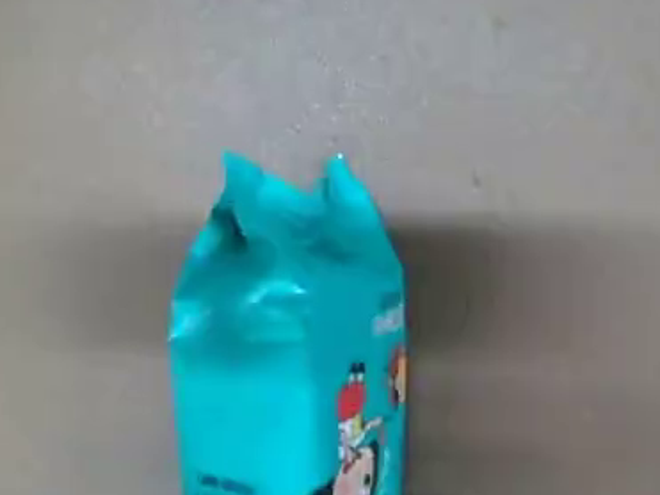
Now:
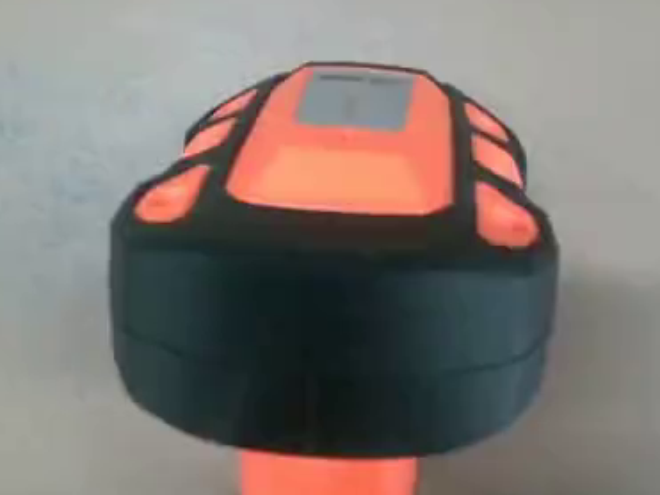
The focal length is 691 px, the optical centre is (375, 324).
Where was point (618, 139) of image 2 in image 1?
out of view
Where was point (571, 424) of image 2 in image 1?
out of view
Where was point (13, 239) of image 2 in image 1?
out of view
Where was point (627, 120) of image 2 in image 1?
out of view
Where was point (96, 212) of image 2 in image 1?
out of view
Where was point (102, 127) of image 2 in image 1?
out of view
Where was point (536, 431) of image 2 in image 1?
out of view
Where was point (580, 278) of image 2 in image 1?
out of view
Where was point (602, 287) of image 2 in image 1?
out of view
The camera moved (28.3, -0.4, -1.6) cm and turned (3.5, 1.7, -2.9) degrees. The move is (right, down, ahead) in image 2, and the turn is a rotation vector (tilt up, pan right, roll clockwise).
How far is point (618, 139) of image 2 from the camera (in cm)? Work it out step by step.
Match in image 1: out of view, so can't triangulate
Depth ≈ 17.6 cm
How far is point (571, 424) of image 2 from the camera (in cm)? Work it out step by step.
Match in image 1: out of view, so can't triangulate
Depth ≈ 18.6 cm
